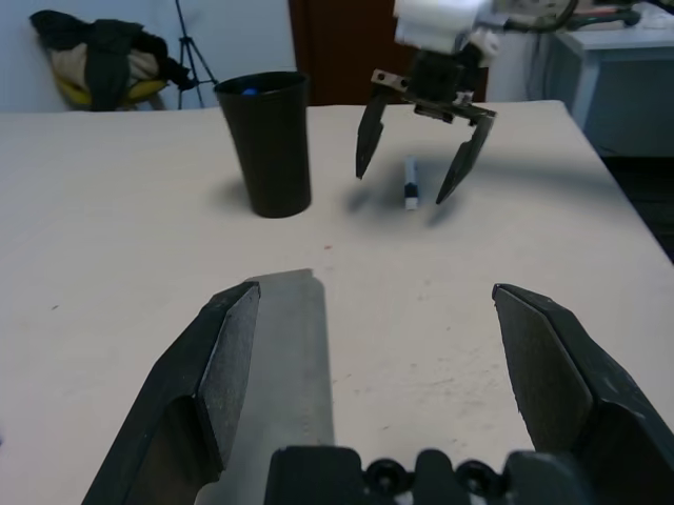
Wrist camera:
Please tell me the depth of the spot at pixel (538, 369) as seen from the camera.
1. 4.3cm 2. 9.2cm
2
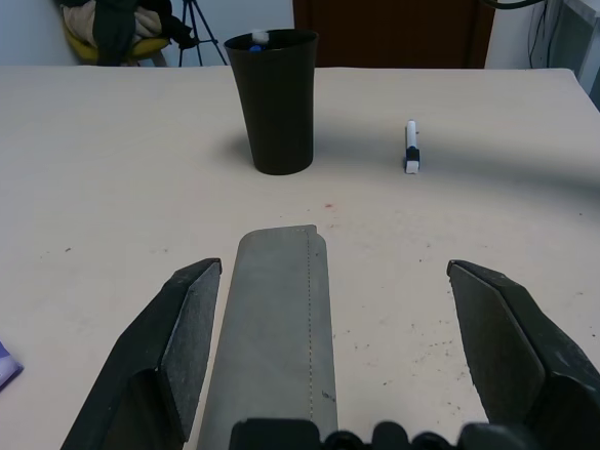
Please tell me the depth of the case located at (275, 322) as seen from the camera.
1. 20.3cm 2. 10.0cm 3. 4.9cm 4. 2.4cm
1
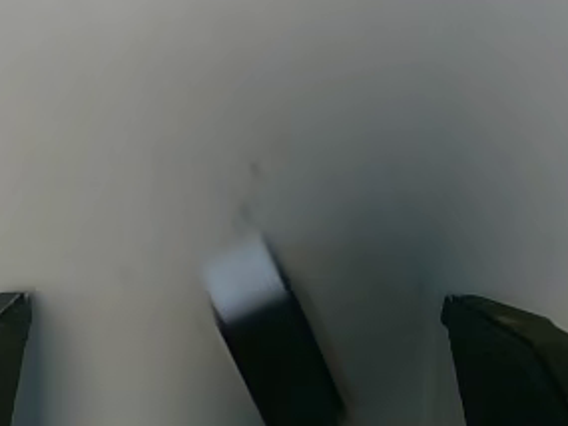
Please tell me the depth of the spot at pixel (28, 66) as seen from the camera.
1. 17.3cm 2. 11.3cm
2
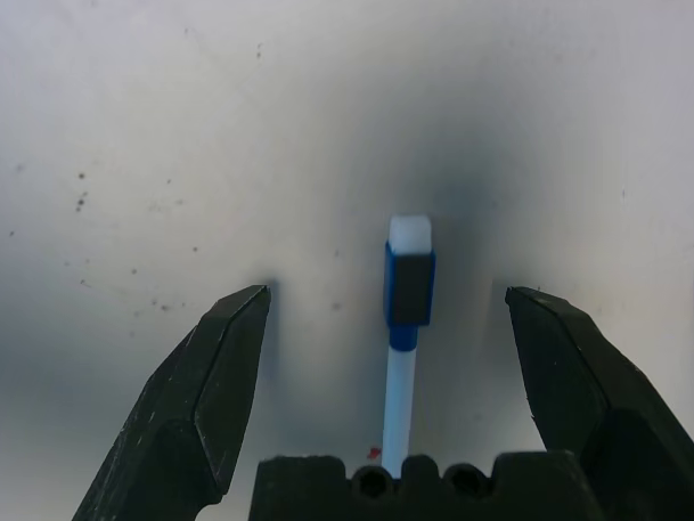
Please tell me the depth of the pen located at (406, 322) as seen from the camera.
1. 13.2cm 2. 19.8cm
1
